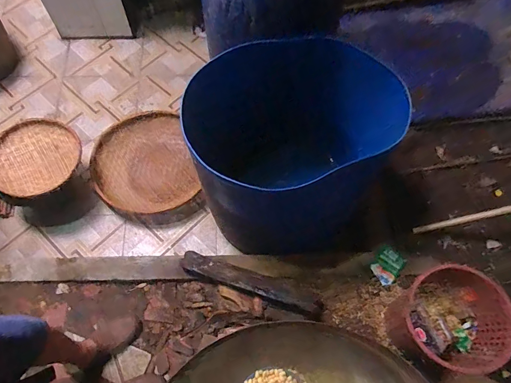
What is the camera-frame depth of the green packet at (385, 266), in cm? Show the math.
Opposite edges: (399, 252), (380, 283)
Actual span parallel to the image plane ≈ 13.4 cm
Span in pixels = √((399 - 380)² + (283 - 252)²) = 36 px
Focal length ≈ 340 px
Distance from the camera = focal length · actual span / span in pixels = 340 · 13.4 / 36 = 126.6 cm
